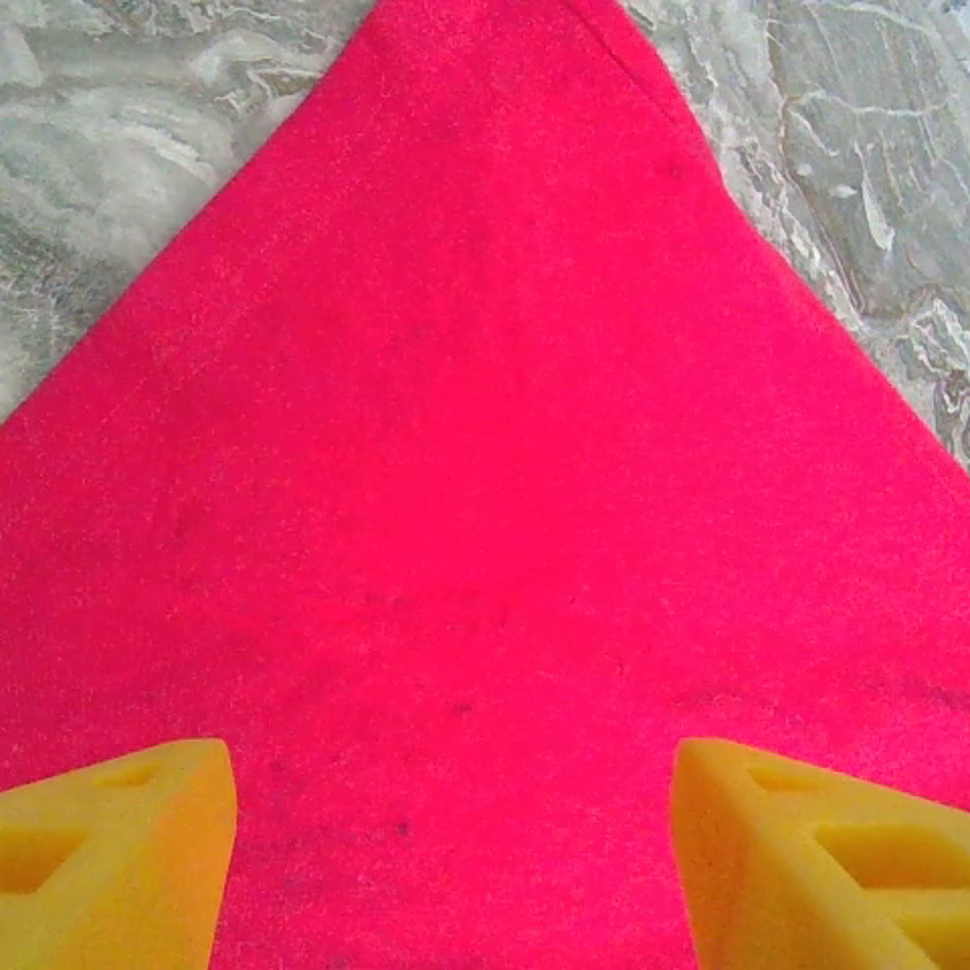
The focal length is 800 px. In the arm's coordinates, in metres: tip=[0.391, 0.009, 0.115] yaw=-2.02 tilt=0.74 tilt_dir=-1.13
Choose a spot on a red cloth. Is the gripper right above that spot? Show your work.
Red cloth: pixel (467, 475)
Spot straight below the gripper: (235, 683)
Offset right in the image: about 0.058 m
Offset up in the image: about 0.049 m
Image right, in the arm's axes = (cos(yaw), sin(yaw)) = (cos(-2.02), sin(-2.02)) = (-0.434, -0.901)
Image up, in the arm's axes = (-sin(yaw), cos(yaw)) = (0.901, -0.434)
Move = offset right * image right + offset up * image up = 0.058 * (-0.434, -0.901) + 0.049 * (0.901, -0.434) = (0.019, -0.074) m
New position = tip + move = (0.391, 0.009) + (0.019, -0.074) = (0.410, -0.065) m
Length of the move = sqrt(0.019^2 + (-0.074)^2) = 0.076 m
Lined up (within 0.02 m)? 0.076 >= 0.02, so no
